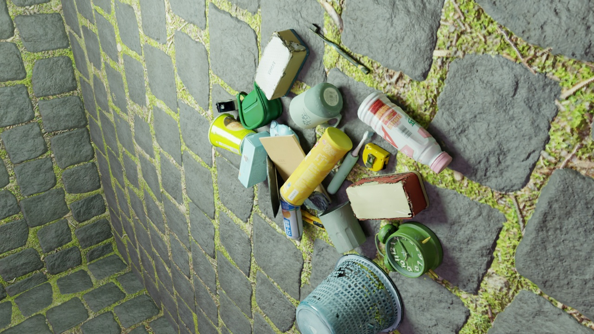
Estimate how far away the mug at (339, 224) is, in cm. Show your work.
Endpoints: (333, 207), (353, 249)
Physical size ≈ 11.6 cm
Size in the image = √((353 − 333)² + (249 − 207)²) = 47 px
Focal length ≈ 430 px
Depth = focal length × physical size ÷ size in the image = 430 × 11.6 ÷ 47 = 106.1 cm
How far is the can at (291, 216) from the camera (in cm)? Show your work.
Endpoints: (281, 198), (298, 240)
Physical size ≈ 12.8 cm
Size in the image = √((298 − 281)² + (240 − 198)²) = 45 px
Depth = focal length × physical size ÷ size in the image = 430 × 12.8 ÷ 45 = 122.3 cm
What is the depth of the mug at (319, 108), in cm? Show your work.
Endpoints: (289, 106), (342, 106)
Physical size ≈ 12.3 cm
Size in the image = 342 − 289 = 53 px
Depth = focal length × physical size ÷ size in the image = 430 × 12.3 ÷ 53 = 99.8 cm
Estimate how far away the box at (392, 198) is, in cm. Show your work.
Endpoints: (350, 203), (426, 192)
Physical size ≈ 16.3 cm
Size in the image = √((426 − 350)² + (203 − 192)²) = 77 px
Depth = focal length × physical size ÷ size in the image = 430 × 16.3 ÷ 77 = 91.0 cm
